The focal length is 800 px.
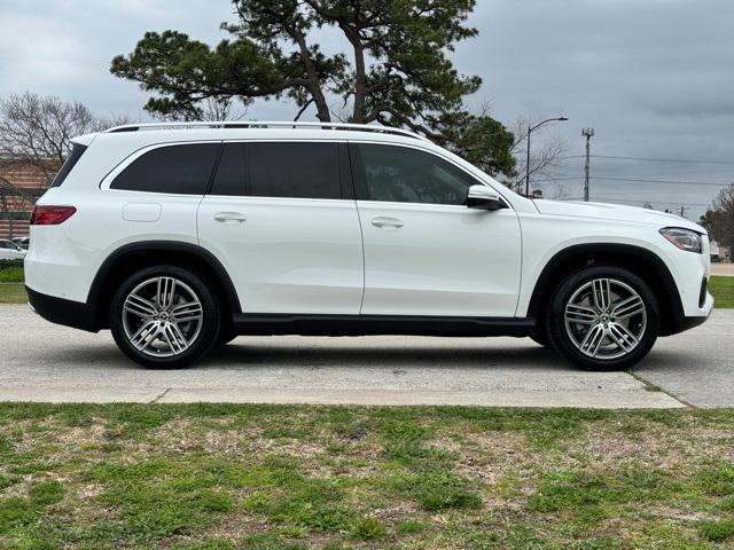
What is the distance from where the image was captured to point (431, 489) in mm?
3344

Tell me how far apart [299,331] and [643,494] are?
3.54 m

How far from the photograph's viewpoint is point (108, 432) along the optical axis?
13.6ft

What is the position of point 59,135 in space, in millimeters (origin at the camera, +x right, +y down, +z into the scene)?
(-17720, -8018, 45969)

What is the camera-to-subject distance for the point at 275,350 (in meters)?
7.70

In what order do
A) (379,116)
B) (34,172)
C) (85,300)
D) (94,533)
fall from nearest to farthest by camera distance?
(94,533) → (85,300) → (379,116) → (34,172)

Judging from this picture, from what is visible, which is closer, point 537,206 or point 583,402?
point 583,402

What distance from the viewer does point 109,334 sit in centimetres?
889

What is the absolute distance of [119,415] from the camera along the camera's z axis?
447cm

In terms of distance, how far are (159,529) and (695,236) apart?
16.5ft

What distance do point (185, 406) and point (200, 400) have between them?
0.29 meters

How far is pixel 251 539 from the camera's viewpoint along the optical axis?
2863 mm

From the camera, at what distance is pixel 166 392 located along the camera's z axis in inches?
208

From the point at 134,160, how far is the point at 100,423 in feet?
9.37

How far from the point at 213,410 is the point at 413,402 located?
1.22 meters

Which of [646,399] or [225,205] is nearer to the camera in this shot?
[646,399]

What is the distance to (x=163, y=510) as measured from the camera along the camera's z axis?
122 inches

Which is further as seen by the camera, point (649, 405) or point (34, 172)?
point (34, 172)

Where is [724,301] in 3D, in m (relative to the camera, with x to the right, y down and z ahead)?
(6.36, 0.48, 14.23)

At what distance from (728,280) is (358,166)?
21508 millimetres

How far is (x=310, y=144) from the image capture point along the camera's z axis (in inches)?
258

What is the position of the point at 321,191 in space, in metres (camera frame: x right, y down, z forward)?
(-0.36, -0.67, 6.43)

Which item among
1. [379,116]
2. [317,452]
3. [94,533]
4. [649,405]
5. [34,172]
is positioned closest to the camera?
[94,533]
